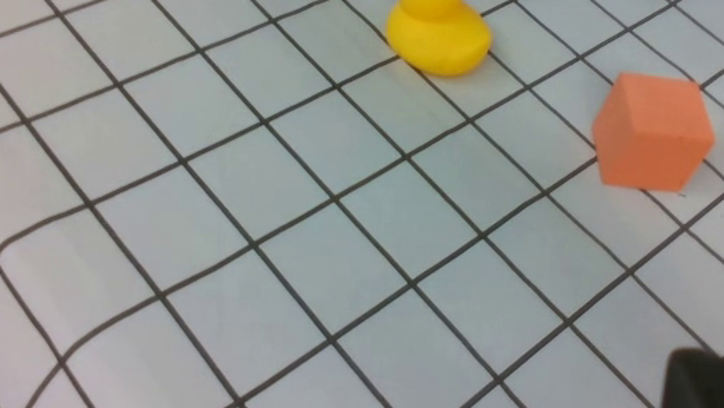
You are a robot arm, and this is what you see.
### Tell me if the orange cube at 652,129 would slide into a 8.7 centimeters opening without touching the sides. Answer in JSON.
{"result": true}

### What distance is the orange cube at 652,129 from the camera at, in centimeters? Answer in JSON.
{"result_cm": 35.4}

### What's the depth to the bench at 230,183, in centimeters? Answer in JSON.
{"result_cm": 34.1}

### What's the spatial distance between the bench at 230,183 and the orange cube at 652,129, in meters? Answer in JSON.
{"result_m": 0.178}

